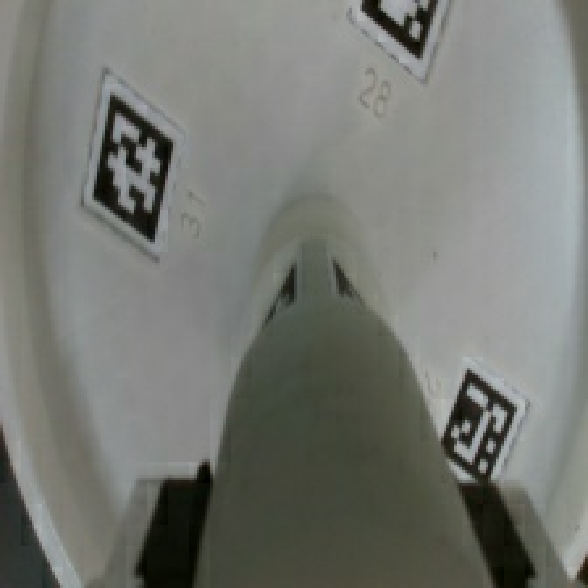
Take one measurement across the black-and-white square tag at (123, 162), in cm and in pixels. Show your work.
True size: about 2.6 cm
Opposite edges: (90, 157), (176, 172)
Size in the image = sqrt((176 - 90)^2 + (172 - 157)^2) = 87 px
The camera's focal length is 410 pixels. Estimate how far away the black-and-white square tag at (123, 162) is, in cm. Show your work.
Depth = focal length * true size / size in the image = 410 * 2.6 / 87 = 12.3 cm
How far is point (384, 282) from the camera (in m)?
0.13
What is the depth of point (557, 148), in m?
0.13
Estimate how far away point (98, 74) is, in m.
0.12
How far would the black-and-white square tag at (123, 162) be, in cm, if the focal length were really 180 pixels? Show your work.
Depth = focal length * true size / size in the image = 180 * 2.6 / 87 = 5.4 cm
